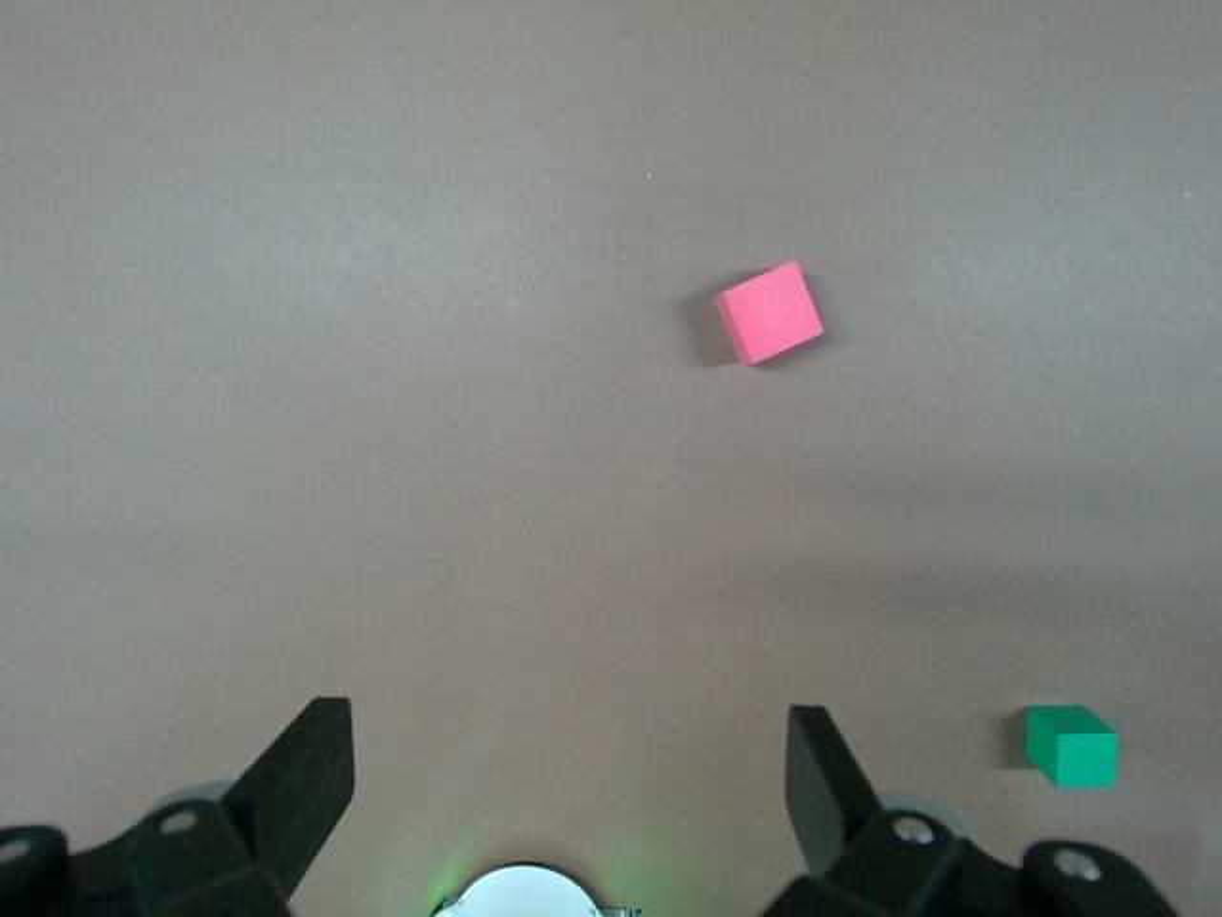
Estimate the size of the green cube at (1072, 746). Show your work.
True size ≈ 6.8 cm
Edges: (1072, 705), (1072, 786)
Size in pixels = 786 - 705 = 81 px
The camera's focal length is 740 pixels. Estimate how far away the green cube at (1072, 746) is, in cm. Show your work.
Distance from the camera = focal length * true size / size in pixels = 740 * 6.8 / 81 = 62.1 cm
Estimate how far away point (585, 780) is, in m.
0.688
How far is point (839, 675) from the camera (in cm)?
66.5
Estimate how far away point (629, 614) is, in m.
0.661
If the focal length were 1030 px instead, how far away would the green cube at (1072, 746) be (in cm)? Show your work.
Distance from the camera = focal length * true size / size in pixels = 1030 * 6.8 / 81 = 86.5 cm
